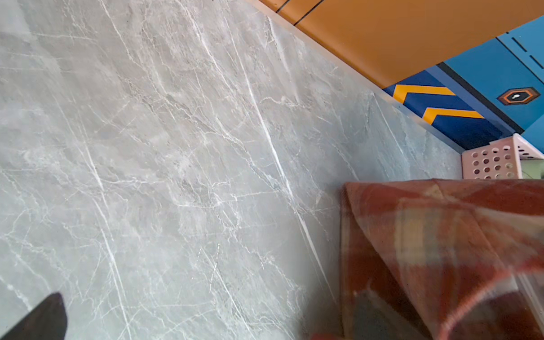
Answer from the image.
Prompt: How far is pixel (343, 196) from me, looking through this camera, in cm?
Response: Close to 43.2 centimetres.

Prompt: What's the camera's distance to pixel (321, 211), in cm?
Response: It's roughly 40.3 centimetres from the lens.

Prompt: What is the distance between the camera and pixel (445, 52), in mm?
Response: Close to 485 millimetres.

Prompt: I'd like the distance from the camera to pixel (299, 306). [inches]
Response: Approximately 14.0 inches.

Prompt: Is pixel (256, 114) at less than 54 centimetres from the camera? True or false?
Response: true

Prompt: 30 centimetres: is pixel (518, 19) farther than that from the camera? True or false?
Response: true

